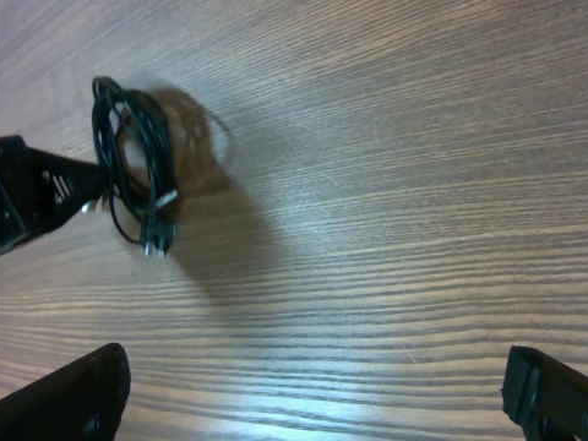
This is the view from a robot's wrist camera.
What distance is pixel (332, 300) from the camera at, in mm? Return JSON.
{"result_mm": 273}

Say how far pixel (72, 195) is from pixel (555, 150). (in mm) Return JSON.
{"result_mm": 328}

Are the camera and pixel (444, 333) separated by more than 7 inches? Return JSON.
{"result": true}

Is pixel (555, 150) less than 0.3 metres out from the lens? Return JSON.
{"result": true}

